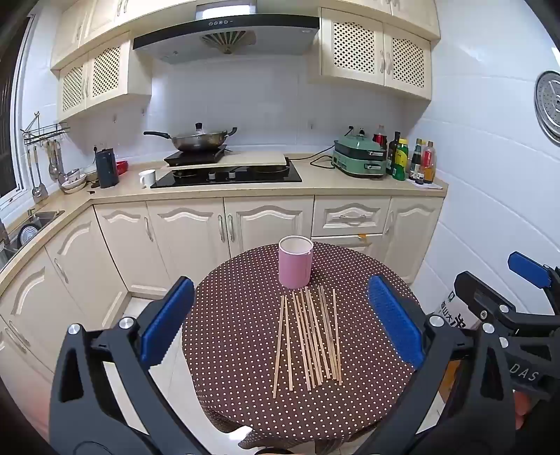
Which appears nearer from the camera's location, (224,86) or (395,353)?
(395,353)

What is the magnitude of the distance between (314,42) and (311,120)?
53.4 cm

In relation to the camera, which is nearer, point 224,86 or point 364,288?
point 364,288

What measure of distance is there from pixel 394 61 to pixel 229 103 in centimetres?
105.5

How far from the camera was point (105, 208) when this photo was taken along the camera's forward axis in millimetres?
874

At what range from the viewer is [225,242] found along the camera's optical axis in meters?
1.018

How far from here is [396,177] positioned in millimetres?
1100

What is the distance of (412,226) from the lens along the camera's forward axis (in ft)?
3.499

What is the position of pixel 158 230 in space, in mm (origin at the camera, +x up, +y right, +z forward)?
(-69, -615, 958)

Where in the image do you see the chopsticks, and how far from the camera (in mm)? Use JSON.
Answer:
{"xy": [310, 341], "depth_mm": 366}

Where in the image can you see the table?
[224,403]

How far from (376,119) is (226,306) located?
1476 mm

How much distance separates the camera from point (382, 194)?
3.138 feet

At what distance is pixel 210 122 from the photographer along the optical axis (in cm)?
126.5

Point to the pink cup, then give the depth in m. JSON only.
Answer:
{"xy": [296, 261], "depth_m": 0.470}

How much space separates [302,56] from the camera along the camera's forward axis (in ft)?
3.639

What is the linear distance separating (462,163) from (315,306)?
1.078 metres

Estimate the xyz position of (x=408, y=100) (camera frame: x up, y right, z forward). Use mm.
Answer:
(833, 917, 1197)

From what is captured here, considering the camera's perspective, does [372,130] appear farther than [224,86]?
Yes

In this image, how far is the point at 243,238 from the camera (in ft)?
3.327
